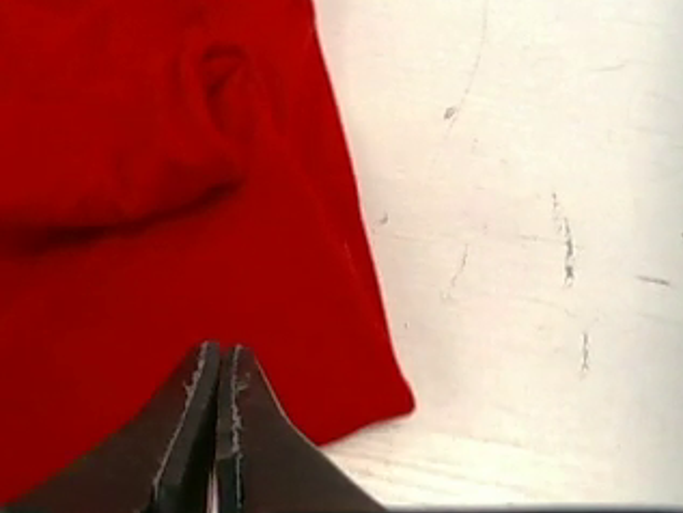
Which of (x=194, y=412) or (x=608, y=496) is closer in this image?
(x=194, y=412)

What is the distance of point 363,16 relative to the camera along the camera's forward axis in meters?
0.339

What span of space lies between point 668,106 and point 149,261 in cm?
20.9

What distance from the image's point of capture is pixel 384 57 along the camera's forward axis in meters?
0.334

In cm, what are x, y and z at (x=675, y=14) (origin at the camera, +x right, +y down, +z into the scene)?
(13.4, -9.8, 35.6)

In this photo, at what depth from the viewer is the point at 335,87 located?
327mm

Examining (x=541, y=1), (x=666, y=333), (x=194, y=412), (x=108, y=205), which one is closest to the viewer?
(x=194, y=412)

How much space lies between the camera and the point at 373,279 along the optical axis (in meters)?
0.302

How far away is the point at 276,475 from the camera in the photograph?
0.087m

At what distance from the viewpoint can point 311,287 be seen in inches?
11.45

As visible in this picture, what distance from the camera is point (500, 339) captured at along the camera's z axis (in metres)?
0.303

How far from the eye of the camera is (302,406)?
0.282 m

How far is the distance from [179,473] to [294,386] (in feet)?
0.649

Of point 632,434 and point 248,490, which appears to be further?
point 632,434

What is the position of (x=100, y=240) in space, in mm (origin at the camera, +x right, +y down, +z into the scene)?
(-86, -6, 293)

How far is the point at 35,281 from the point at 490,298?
0.161 metres

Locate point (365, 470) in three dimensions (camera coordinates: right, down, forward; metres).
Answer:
(0.007, 0.072, 0.282)

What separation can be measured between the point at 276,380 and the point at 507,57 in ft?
0.520

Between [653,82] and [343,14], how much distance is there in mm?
125

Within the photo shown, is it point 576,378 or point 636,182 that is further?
point 636,182

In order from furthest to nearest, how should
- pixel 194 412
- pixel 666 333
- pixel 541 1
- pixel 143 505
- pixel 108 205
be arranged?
1. pixel 541 1
2. pixel 666 333
3. pixel 108 205
4. pixel 194 412
5. pixel 143 505

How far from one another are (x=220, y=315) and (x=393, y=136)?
96mm

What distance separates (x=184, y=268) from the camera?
0.961ft
